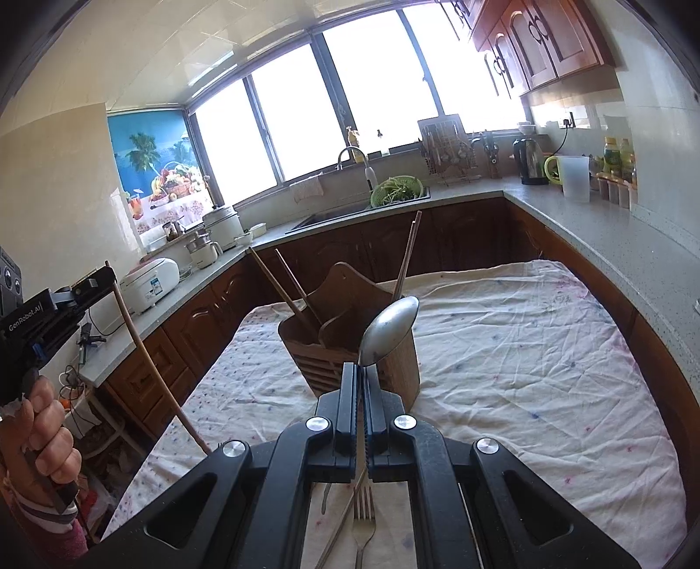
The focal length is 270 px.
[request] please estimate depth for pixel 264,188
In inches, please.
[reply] I'd say 80.4 in.
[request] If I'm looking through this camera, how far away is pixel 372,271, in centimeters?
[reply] Its depth is about 139.0 cm.
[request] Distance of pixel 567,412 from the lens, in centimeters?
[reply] The depth is 22.0 cm.
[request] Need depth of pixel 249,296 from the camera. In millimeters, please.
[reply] 1503 mm or so.
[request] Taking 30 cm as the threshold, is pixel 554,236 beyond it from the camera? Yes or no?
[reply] Yes
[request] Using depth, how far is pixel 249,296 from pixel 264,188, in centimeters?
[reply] Looks like 107.4 cm.
